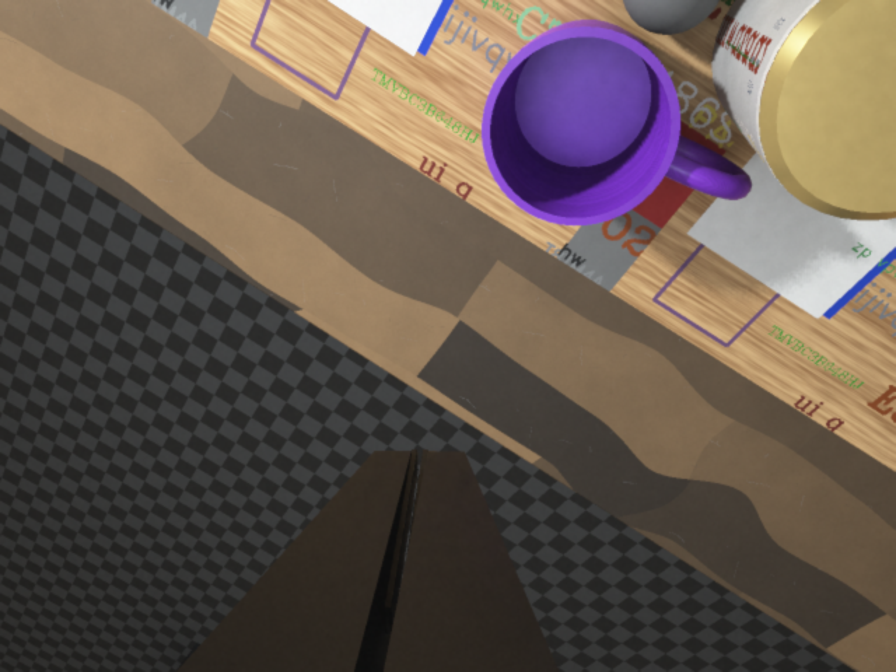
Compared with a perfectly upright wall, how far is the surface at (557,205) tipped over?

2°

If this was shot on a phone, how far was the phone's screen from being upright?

58°

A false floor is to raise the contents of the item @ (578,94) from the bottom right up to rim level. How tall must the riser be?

6.2 centimetres

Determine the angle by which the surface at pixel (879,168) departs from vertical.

90°

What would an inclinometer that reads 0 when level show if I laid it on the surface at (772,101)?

43°

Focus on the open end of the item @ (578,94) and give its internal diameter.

6.7 centimetres

